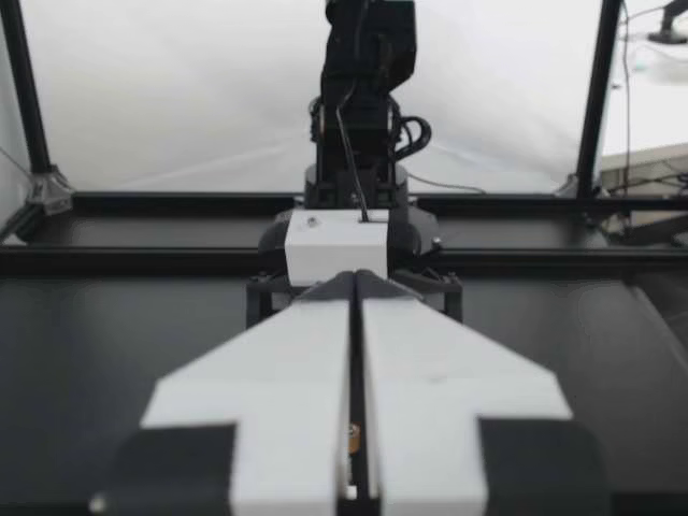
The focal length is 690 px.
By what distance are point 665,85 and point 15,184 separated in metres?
1.178

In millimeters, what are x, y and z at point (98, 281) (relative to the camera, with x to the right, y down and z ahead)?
(-289, 29, 741)

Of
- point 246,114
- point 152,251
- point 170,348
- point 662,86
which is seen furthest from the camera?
point 662,86

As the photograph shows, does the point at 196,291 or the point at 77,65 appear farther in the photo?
the point at 77,65

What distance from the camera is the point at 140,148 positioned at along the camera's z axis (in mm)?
927

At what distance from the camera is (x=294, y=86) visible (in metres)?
0.889

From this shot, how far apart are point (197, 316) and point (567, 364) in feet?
1.164

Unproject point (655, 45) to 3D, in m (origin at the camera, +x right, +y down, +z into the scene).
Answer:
(0.706, -0.509, 1.667)

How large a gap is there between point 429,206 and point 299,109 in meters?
0.214

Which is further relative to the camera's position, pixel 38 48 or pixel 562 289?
pixel 38 48

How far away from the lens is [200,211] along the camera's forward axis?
2.972 ft

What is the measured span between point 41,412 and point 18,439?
3.2 centimetres

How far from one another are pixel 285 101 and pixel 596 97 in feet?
1.310

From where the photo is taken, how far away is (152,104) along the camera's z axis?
0.899 metres

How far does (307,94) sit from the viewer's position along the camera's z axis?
2.932 ft

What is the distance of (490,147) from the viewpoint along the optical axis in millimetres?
927

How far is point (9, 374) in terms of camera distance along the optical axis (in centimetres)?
60.1

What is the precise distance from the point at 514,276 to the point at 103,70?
576 mm

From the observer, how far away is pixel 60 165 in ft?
3.069

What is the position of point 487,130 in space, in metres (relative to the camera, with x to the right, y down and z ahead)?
(0.163, -0.166, 0.917)

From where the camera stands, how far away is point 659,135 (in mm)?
1101

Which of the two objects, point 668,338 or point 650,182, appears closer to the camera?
point 668,338

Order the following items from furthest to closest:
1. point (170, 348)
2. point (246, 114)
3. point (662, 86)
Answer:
1. point (662, 86)
2. point (246, 114)
3. point (170, 348)
